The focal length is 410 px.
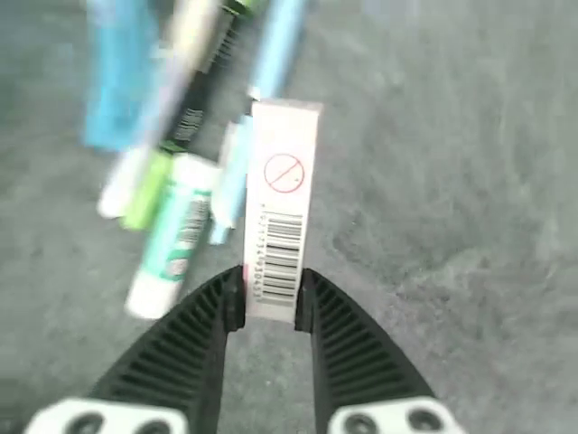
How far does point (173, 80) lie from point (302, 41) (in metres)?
0.063

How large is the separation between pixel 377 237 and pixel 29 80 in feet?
0.598

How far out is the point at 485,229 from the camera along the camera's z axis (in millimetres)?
219

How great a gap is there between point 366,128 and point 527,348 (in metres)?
0.161

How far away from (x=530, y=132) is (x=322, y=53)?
115 mm

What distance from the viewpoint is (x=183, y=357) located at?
0.296 ft

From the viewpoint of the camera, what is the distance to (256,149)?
0.347ft

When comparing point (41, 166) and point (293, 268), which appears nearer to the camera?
point (293, 268)

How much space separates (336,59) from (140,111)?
9.4 cm

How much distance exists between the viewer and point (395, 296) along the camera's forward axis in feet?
0.728

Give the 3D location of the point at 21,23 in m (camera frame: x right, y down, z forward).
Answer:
(-0.123, -0.086, 0.180)

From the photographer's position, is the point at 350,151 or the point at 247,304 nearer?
the point at 247,304

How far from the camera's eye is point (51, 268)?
20.5cm

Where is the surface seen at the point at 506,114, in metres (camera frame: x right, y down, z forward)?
(0.106, -0.052, 0.208)

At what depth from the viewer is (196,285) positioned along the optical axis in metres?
0.213

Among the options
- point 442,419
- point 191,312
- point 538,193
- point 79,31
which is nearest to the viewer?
point 442,419

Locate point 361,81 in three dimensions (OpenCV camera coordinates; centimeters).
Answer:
(3.1, -6.6, 19.8)

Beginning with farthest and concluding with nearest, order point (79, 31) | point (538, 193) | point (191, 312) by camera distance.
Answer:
point (538, 193) → point (79, 31) → point (191, 312)

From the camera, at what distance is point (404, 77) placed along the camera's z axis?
199mm

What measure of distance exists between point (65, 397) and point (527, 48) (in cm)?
29.9

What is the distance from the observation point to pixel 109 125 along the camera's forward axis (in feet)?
0.592

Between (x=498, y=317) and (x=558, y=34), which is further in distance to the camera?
(x=498, y=317)

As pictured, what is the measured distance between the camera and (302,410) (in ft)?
0.759
